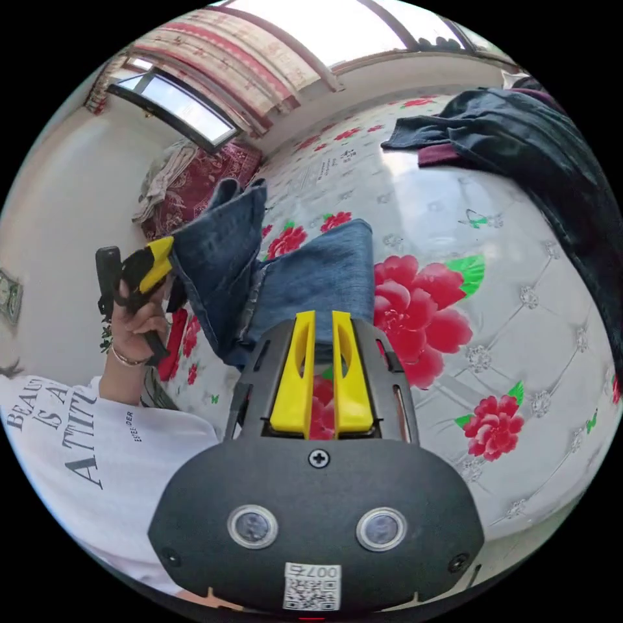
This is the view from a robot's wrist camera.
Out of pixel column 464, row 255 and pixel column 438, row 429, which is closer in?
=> Of pixel column 464, row 255 and pixel column 438, row 429, the one in front from the camera's view is pixel column 438, row 429.
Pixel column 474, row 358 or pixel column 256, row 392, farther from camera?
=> Checking pixel column 474, row 358 against pixel column 256, row 392, the farther from the camera turns out to be pixel column 474, row 358.
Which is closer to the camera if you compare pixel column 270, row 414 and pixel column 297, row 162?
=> Between pixel column 270, row 414 and pixel column 297, row 162, the lens is nearest to pixel column 270, row 414.
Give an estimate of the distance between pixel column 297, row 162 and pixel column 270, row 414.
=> A straight line from pixel column 297, row 162 to pixel column 270, row 414 would be 1043 mm long.
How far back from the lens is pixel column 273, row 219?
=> Relative to the camera, pixel column 273, row 219 sits at a depth of 563 mm.
